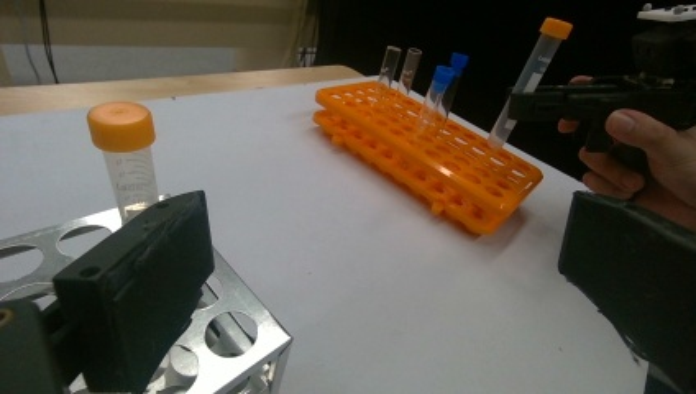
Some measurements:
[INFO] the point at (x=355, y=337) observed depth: 0.23 meters
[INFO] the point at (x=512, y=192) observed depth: 0.33 meters
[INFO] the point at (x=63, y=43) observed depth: 1.24 meters
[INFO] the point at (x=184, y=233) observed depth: 0.08 meters
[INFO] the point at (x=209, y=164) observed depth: 0.33 meters
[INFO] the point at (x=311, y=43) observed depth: 1.83 meters
